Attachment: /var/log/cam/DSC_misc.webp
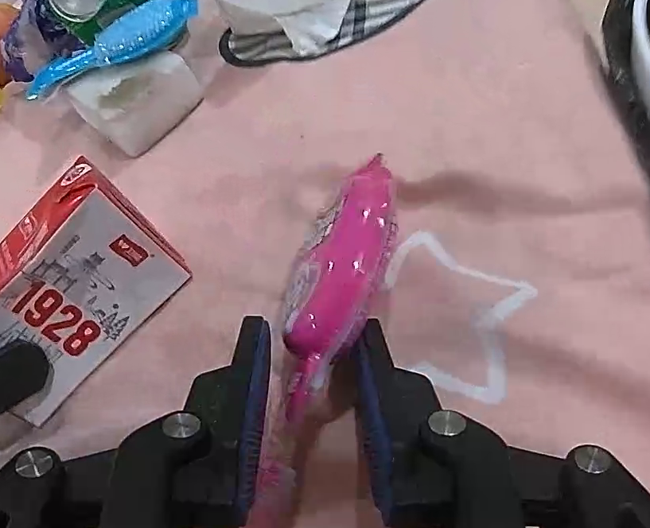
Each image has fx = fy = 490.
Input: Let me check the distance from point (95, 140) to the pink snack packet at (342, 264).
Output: Around 19.4cm
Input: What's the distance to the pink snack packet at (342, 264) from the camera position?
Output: Around 10.7cm
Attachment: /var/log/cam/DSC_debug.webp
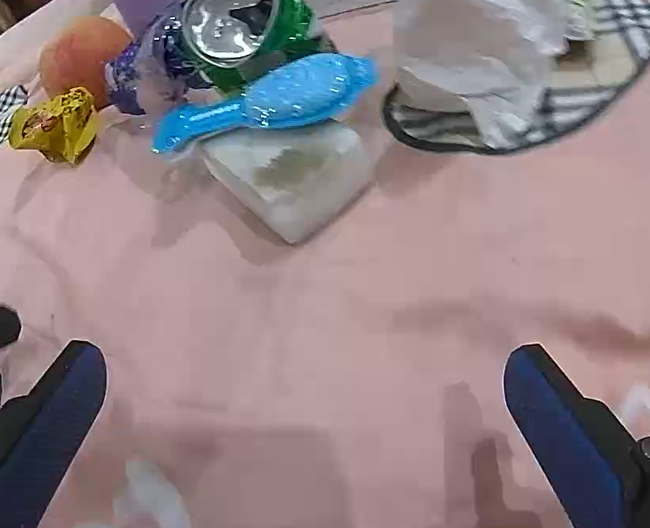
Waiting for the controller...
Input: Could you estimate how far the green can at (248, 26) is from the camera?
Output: Around 20.6cm
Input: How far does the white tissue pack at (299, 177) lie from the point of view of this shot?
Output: Around 18.7cm
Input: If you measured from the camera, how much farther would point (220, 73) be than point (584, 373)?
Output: Around 9.0cm
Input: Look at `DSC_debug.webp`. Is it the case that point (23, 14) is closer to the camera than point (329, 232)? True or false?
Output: False
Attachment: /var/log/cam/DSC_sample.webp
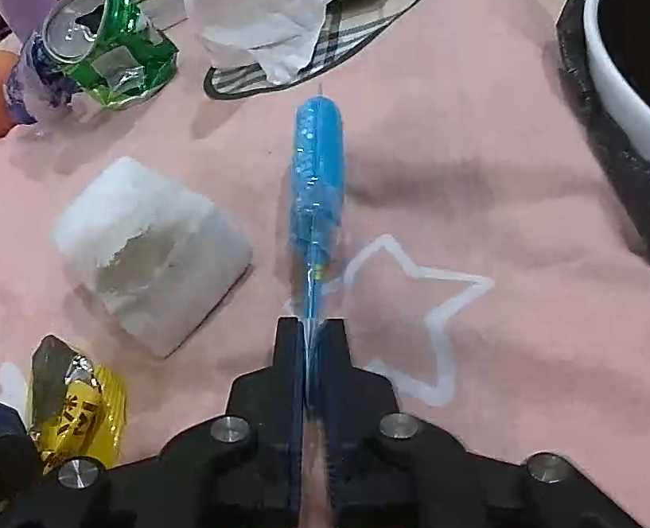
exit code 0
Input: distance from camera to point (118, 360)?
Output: Around 16.1cm
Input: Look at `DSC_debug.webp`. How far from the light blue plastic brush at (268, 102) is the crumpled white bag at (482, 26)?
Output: Around 9.7cm
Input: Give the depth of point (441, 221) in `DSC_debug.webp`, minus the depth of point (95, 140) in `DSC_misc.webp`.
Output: -5.5cm
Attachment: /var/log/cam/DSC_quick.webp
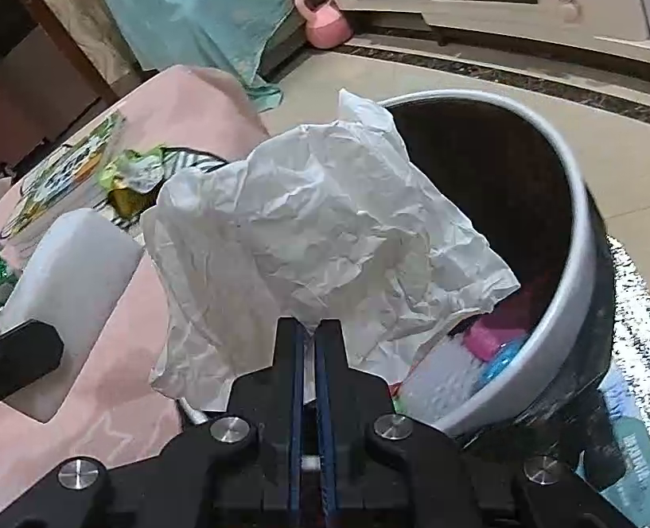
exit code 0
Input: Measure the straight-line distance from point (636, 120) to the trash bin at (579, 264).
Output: Around 85.8cm
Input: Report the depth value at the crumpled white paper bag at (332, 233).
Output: Around 13.0cm
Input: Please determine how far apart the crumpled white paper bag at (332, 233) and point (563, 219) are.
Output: Around 11.9cm
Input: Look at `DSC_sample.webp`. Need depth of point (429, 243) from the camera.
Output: Around 14.1cm
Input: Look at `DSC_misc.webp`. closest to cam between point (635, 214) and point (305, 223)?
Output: Point (635, 214)
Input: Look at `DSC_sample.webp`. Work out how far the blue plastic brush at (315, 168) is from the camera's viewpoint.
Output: Around 13.2cm
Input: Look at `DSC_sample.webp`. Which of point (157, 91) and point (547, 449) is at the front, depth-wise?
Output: Point (547, 449)
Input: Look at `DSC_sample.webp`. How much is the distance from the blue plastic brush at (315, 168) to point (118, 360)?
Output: Around 9.7cm
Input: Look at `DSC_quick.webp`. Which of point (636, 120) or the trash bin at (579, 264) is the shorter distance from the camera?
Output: The trash bin at (579, 264)
